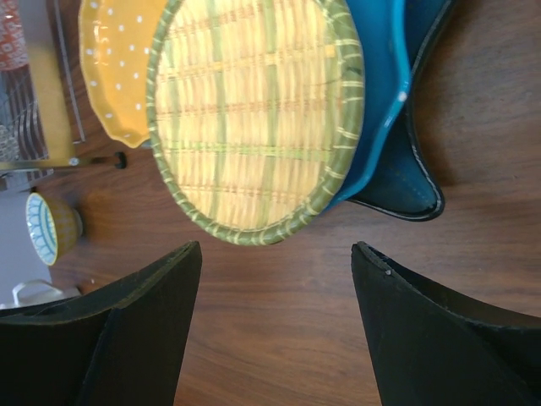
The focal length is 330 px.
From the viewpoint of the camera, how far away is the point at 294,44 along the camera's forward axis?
180mm

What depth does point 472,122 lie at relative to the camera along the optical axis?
19.8cm

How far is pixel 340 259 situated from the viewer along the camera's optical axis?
27.3 centimetres

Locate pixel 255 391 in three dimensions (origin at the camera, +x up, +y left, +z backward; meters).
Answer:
(-0.205, 0.024, -0.370)

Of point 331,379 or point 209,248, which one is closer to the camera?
point 331,379

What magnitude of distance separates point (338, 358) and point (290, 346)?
53 mm

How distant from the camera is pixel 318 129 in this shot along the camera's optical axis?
0.590 ft

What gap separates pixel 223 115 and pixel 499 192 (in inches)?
7.13

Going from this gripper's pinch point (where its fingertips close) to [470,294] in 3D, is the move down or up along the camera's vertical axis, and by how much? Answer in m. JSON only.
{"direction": "down", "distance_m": 0.039}

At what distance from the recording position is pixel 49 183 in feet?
2.08

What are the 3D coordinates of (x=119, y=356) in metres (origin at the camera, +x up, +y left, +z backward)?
(-0.034, 0.037, -0.076)

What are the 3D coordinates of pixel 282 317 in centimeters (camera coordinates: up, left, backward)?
(-10.7, -0.5, -32.4)

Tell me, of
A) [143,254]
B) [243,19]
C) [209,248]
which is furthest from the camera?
[143,254]

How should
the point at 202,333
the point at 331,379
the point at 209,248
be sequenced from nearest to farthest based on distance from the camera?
the point at 331,379
the point at 209,248
the point at 202,333

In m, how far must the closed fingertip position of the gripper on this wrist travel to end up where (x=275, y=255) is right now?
0.17

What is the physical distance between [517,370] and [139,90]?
38.6 centimetres

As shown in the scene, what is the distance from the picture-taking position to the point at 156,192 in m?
0.42

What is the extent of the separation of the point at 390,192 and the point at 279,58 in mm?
101

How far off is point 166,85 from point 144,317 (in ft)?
0.67

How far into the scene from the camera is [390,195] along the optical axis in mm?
198

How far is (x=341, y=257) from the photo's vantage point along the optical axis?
0.892 ft

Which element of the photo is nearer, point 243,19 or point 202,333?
point 243,19

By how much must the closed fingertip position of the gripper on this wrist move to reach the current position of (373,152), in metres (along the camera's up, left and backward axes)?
(0.047, -0.052, -0.024)

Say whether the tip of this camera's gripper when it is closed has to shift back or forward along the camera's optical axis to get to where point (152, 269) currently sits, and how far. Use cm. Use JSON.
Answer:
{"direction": "back", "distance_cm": 4.1}

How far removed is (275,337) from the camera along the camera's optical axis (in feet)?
1.10

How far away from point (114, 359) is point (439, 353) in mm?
71

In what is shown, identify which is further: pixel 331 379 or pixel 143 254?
pixel 143 254
